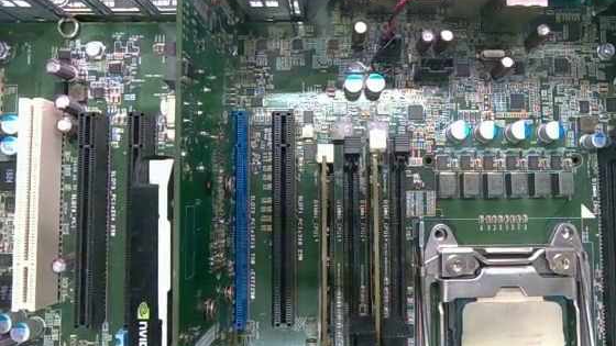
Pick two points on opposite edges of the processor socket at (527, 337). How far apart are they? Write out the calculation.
Actual span ≈ 4.4 cm
Opposite edges: (461, 334), (564, 339)
Span in pixels = √((564 - 461)² + (339 - 334)²) = 103 px
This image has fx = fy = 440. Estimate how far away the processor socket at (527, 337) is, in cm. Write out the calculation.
Distance from the camera = focal length · actual span / span in pixels = 440 · 4.4 / 103 = 18.8 cm
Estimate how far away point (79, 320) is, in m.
0.175
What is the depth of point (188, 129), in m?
0.126
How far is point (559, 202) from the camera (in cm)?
19.2
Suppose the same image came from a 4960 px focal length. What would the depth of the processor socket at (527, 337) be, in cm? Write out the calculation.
Distance from the camera = focal length · actual span / span in pixels = 4960 · 4.4 / 103 = 211.9 cm
